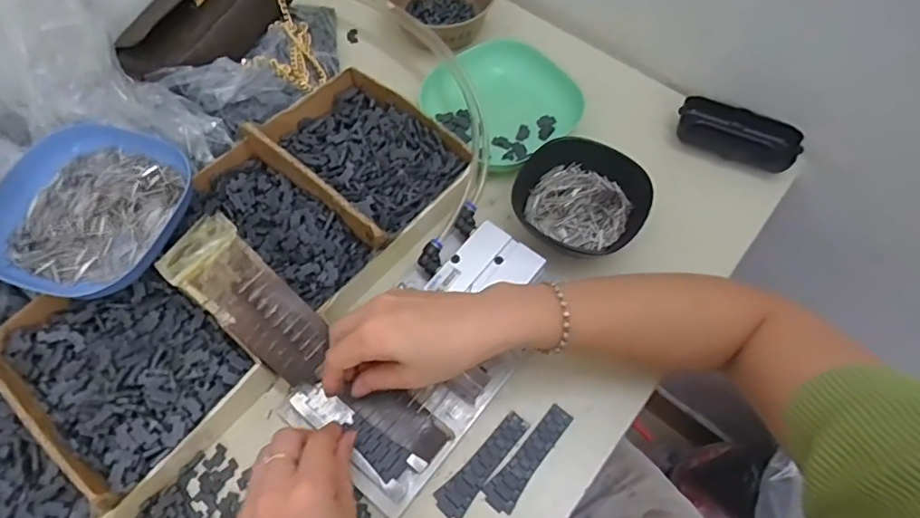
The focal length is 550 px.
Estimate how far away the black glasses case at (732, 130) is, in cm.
52.3
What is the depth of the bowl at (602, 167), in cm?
47.2
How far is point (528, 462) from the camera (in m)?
0.396
